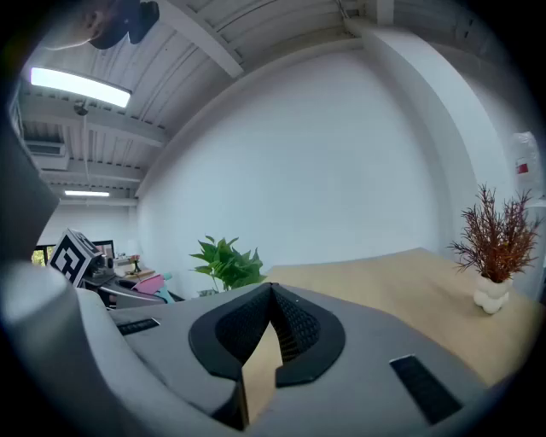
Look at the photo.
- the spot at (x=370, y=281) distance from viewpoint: 432 millimetres
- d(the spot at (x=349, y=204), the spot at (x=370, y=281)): 461 millimetres
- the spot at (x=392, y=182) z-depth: 612 millimetres
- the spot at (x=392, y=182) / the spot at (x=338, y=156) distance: 377 millimetres
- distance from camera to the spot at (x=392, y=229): 627 millimetres
